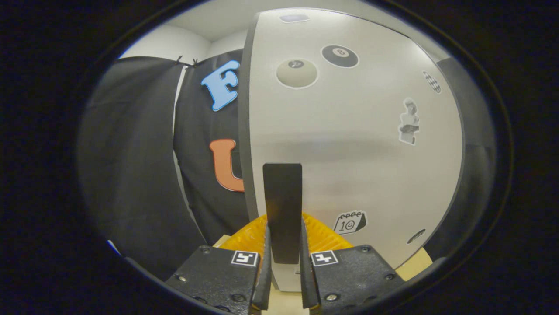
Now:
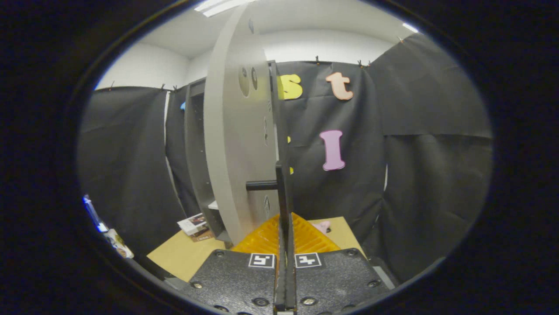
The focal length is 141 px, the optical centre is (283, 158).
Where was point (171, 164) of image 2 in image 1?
[180, 162]
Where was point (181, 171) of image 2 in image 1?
[194, 169]
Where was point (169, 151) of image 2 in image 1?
[179, 143]
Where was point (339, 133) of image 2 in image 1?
hidden
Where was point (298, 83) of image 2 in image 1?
hidden
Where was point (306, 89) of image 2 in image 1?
hidden
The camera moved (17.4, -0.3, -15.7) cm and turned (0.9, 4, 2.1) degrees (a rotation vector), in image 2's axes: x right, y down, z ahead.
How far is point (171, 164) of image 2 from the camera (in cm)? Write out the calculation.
Same point in image 1: (180, 162)
Lens distortion: too large to triangulate
Estimated depth ≈ 91.9 cm
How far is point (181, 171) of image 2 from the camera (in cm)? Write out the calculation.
Same point in image 1: (194, 169)
Lens distortion: too large to triangulate
Estimated depth ≈ 92.9 cm
